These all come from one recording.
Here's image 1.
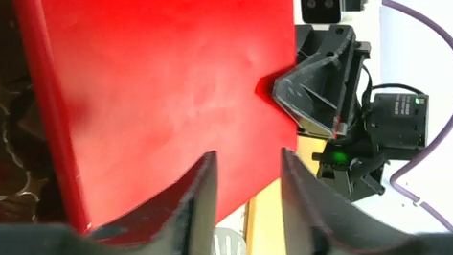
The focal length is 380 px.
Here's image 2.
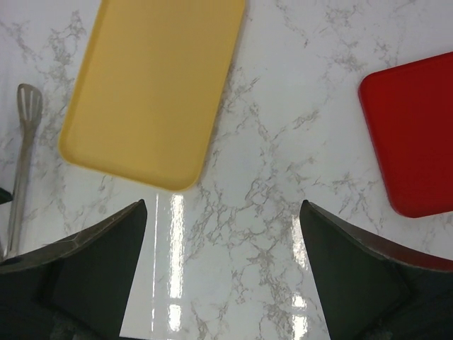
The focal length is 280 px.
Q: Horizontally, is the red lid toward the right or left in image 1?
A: left
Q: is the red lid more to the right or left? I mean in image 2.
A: right
